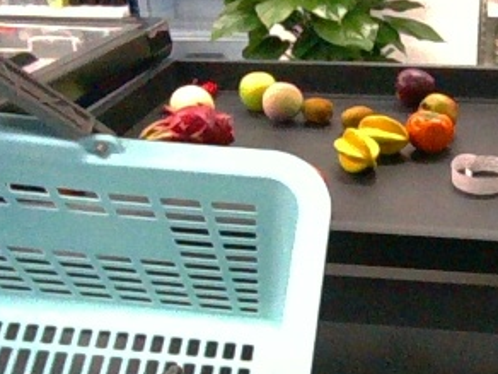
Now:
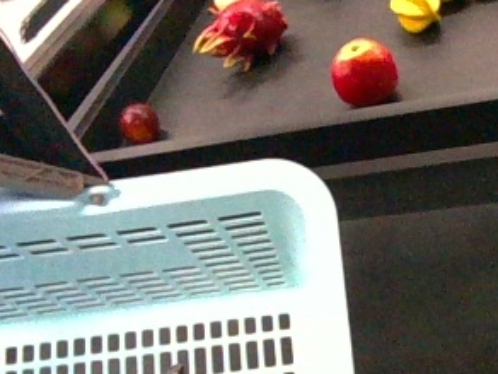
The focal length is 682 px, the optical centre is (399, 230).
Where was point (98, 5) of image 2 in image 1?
[57, 76]
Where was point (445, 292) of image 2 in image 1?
out of view
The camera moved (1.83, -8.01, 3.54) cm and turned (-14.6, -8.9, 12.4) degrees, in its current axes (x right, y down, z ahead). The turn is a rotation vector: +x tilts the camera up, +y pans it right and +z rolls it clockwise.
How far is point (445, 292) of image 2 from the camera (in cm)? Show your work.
Match in image 1: out of view, so can't triangulate
Depth by eye ≈ 72.7 cm
